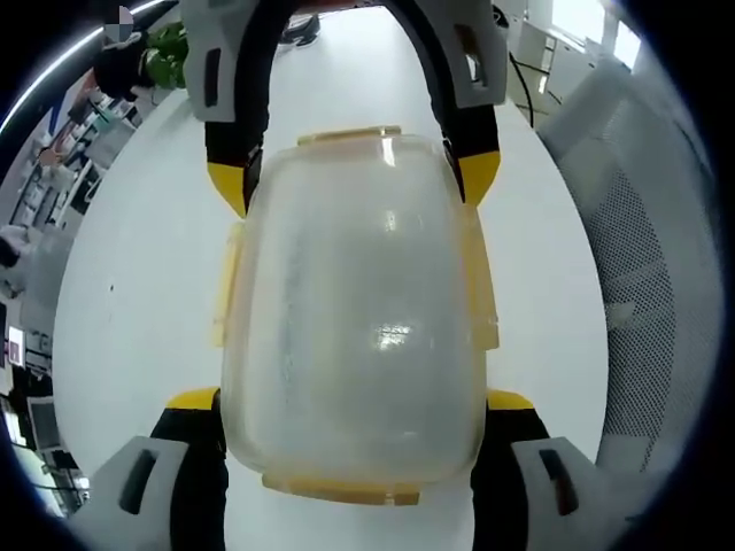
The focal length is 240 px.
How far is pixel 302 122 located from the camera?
0.257 meters

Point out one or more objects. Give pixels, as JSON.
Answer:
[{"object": "green plant", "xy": [167, 40]}, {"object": "white table", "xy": [138, 287]}, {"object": "mesh-backed chair", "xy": [643, 299]}, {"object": "clear plastic food container", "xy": [356, 310]}]

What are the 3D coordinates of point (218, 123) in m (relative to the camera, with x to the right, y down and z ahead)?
(-0.061, -0.066, 0.074)

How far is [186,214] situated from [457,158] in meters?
0.297

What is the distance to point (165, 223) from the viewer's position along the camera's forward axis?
0.240 metres

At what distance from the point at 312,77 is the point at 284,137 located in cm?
19.5

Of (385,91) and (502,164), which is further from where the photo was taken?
(385,91)

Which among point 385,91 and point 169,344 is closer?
point 169,344

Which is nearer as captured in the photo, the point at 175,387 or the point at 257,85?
the point at 257,85

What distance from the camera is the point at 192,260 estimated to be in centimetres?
20.8

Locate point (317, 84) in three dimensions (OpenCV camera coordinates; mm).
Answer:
(-74, -316, 299)

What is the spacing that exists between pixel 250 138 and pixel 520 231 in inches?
7.83

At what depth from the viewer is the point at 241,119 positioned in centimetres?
7.6

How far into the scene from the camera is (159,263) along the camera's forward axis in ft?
0.716

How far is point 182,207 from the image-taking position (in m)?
0.243

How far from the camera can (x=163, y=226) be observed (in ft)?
0.786

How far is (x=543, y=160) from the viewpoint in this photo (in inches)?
7.52

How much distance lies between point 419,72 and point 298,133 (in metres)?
0.233
